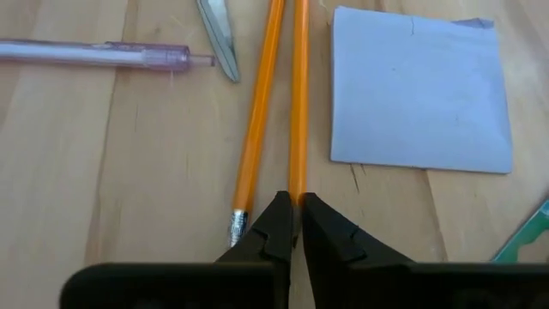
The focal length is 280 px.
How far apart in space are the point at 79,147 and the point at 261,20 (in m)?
0.106

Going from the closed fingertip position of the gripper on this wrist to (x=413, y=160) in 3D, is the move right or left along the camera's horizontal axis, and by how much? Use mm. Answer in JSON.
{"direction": "right", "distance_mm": 50}

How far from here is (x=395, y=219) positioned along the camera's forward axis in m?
0.112

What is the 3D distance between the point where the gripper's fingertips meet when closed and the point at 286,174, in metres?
0.015

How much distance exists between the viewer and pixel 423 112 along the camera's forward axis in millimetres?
123

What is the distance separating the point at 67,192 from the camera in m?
0.115

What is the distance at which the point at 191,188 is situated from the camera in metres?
0.116

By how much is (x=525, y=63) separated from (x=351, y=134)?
0.099 m

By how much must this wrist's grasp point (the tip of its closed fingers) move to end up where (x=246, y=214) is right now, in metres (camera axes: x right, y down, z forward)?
(-0.021, 0.004, 0.001)

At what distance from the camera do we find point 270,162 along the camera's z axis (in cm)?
12.0

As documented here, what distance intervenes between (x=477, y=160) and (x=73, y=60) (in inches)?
7.51

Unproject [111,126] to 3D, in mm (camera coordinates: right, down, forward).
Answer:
(-73, -14, 125)

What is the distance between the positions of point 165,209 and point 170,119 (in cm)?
4.1

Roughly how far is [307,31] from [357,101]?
45 millimetres

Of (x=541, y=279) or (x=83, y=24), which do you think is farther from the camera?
(x=83, y=24)

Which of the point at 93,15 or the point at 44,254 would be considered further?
the point at 93,15

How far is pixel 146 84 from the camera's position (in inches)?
5.18

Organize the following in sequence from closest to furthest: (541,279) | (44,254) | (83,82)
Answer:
(541,279)
(44,254)
(83,82)

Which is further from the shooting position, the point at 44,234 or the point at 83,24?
the point at 83,24

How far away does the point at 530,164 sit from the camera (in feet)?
0.393

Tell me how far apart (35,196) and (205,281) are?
12.1cm

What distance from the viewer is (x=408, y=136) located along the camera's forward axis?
120mm

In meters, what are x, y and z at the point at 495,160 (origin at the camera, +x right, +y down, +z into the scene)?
(0.096, 0.001, 0.118)

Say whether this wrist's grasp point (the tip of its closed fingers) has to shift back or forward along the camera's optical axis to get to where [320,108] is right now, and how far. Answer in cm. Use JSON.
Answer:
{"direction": "forward", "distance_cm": 1.9}

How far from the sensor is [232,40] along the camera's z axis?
140 millimetres

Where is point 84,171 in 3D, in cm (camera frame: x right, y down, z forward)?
(-8.1, 0.6, 11.8)

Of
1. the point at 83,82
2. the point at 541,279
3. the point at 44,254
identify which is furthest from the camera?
the point at 83,82
